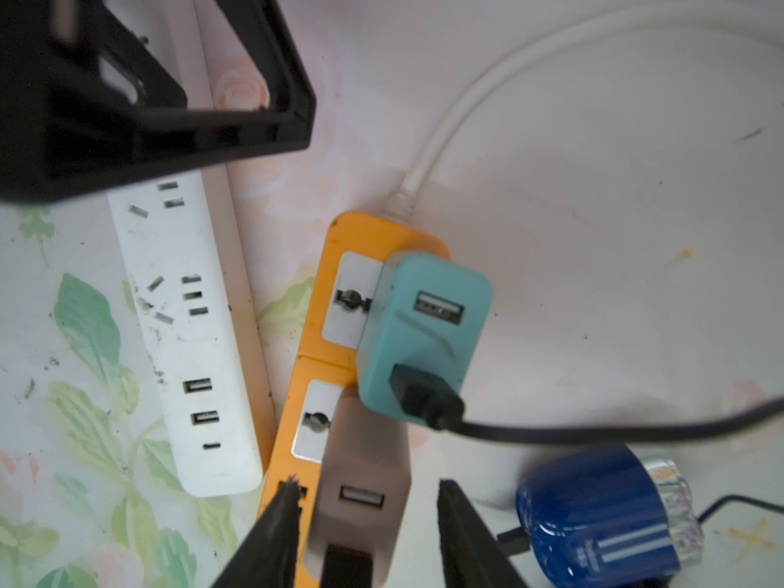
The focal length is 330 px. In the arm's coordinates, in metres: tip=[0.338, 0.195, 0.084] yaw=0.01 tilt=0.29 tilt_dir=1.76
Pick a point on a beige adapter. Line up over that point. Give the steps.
Beige adapter: pixel (365, 478)
Where the gripper would land: (370, 495)
Gap right in the image ≈ -0.001 m
Gap up in the image ≈ 0.006 m
Image right, in the arm's axes = (cos(yaw), sin(yaw)) = (cos(0.01), sin(0.01)) = (1.000, 0.010)
Image up, in the arm's axes = (-sin(yaw), cos(yaw)) = (-0.010, 1.000)
Move = gap right * image right + gap up * image up = -0.001 * (1.000, 0.010) + 0.006 * (-0.010, 1.000) = (-0.001, 0.006) m
Goal = tip + move = (0.338, 0.195) + (-0.001, 0.006) = (0.337, 0.201) m
Distance to move = sqrt((-0.001)^2 + 0.006^2) = 0.006 m
Already lined up (within 0.02 m)? 0.006 < 0.02, so yes
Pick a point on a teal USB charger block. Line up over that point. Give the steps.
Teal USB charger block: pixel (430, 305)
Where the gripper would land: (370, 495)
Gap right in the image ≈ 0.017 m
Gap up in the image ≈ 0.050 m
Image right, in the arm's axes = (cos(yaw), sin(yaw)) = (cos(0.01), sin(0.01)) = (1.000, 0.010)
Image up, in the arm's axes = (-sin(yaw), cos(yaw)) = (-0.010, 1.000)
Move = gap right * image right + gap up * image up = 0.017 * (1.000, 0.010) + 0.050 * (-0.010, 1.000) = (0.017, 0.050) m
Goal = tip + move = (0.338, 0.195) + (0.017, 0.050) = (0.355, 0.245) m
Distance to move = sqrt(0.017^2 + 0.050^2) = 0.053 m
Already lined up (within 0.02 m)? 0.053 >= 0.02, so no
